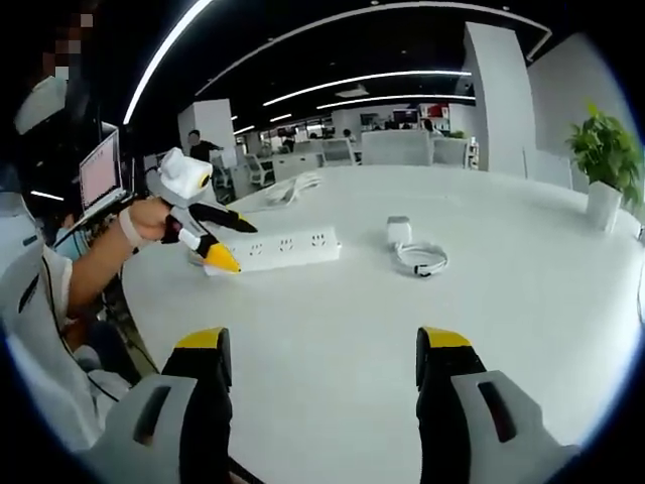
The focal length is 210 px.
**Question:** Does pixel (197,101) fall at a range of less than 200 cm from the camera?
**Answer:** no

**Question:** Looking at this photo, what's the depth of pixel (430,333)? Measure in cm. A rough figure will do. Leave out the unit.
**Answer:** 9

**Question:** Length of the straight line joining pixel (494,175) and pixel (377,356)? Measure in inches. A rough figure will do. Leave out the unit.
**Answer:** 39

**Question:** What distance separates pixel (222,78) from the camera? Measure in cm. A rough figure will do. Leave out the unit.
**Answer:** 307

